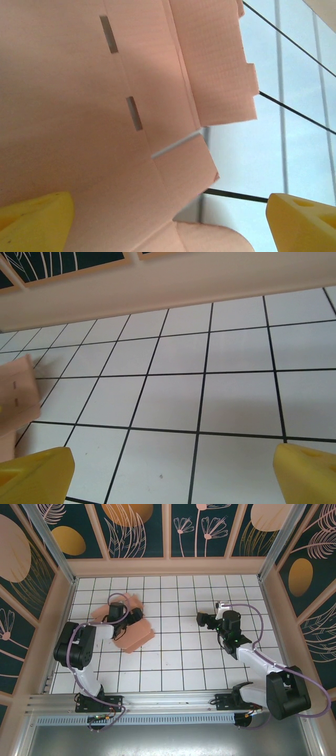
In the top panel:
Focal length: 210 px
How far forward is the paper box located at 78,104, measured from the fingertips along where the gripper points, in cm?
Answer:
Close to 2.8 centimeters.
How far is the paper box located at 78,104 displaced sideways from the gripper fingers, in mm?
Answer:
Something like 46 millimeters to the left.
